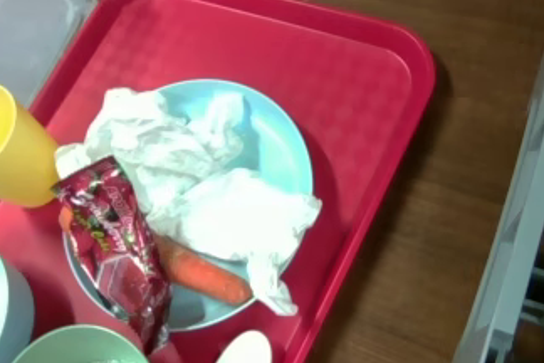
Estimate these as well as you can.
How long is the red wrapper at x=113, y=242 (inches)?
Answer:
It's about 4.7 inches long.
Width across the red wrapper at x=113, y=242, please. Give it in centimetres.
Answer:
Maybe 4.9 centimetres.
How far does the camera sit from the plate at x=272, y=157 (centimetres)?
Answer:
Close to 38.2 centimetres.
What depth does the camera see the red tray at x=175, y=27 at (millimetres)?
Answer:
Close to 465 millimetres.
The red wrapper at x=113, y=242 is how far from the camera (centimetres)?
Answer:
Somewhere near 35.7 centimetres.
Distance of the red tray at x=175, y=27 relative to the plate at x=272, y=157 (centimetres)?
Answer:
About 16.1 centimetres, straight-line.
